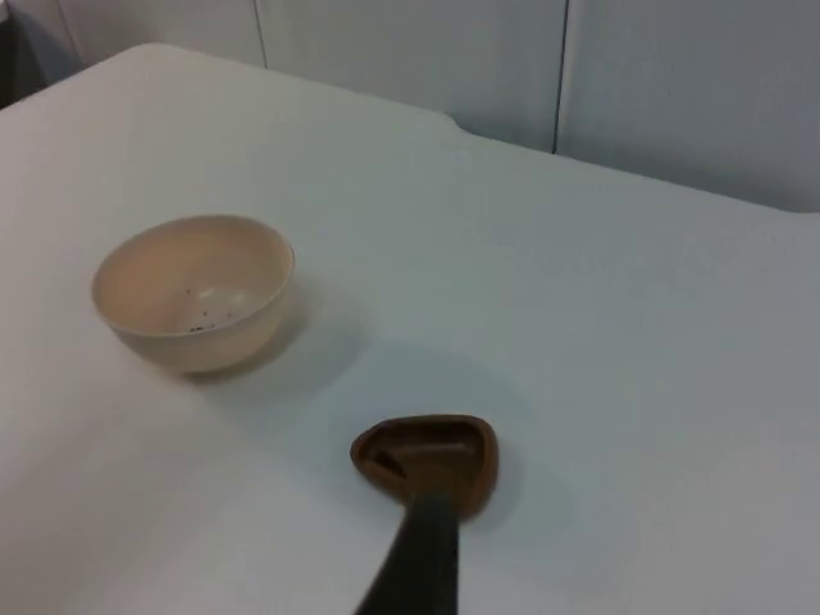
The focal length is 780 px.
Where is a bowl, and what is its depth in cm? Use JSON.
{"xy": [188, 294], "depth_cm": 64.1}
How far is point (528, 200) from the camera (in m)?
0.751
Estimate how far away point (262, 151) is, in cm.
84.5
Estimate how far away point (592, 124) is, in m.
0.798
